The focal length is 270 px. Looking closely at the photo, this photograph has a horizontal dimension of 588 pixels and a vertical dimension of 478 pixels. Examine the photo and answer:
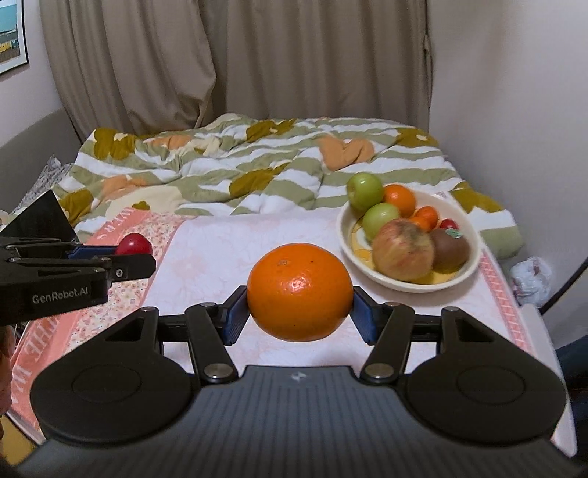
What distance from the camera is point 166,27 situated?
0.96 m

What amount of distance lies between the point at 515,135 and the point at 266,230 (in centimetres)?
83.8

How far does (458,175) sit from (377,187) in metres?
0.63

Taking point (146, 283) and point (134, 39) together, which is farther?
point (134, 39)

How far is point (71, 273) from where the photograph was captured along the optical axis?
0.318ft

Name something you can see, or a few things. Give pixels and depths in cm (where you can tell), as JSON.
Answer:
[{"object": "cream bowl", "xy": [474, 265], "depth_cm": 27.4}, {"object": "kiwi", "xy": [450, 246], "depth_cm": 29.3}, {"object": "red fruit", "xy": [134, 245], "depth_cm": 17.2}, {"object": "red-yellow apple", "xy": [402, 250], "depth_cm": 26.2}, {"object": "crumpled plastic bag", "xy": [531, 276]}]

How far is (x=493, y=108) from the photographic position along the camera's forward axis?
28.30 inches

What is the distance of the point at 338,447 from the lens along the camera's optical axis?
1.39 inches

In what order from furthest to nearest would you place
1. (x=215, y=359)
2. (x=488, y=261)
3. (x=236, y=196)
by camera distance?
(x=236, y=196), (x=488, y=261), (x=215, y=359)

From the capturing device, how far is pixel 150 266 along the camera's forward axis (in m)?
0.17

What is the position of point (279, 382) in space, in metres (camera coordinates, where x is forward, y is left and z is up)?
(0.053, 0.004, -0.034)

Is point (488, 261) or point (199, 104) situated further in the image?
point (199, 104)

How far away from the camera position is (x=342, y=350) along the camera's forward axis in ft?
0.83

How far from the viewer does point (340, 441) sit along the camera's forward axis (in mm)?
37

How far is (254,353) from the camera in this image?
257 mm

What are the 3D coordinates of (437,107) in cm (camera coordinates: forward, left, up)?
(114.0, -68.9, 58.5)

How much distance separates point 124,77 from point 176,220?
124.3cm
